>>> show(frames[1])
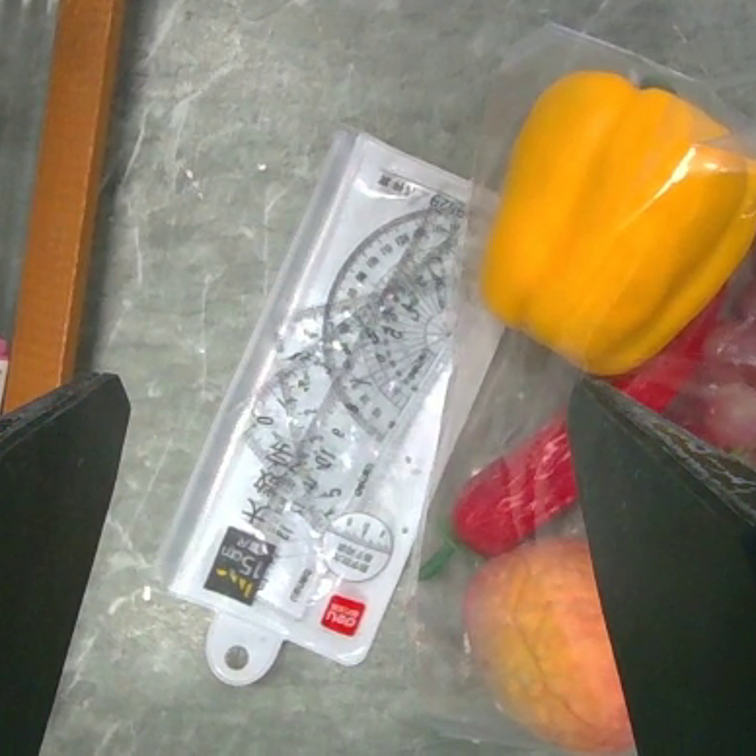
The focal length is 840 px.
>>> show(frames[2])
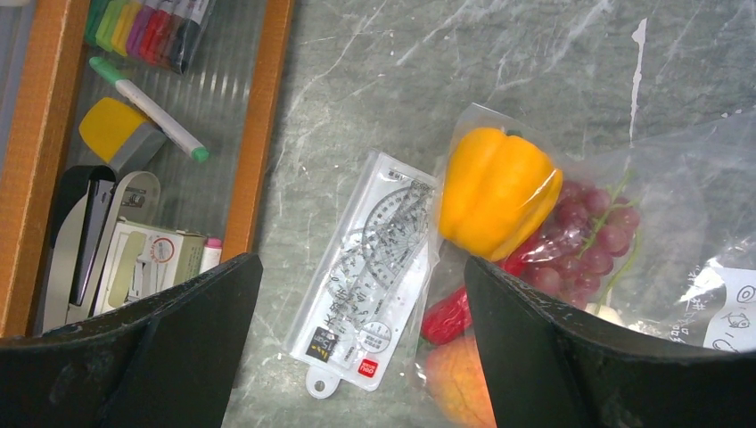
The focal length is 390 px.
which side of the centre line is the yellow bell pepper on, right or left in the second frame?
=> right
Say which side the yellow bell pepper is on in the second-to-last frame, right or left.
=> right
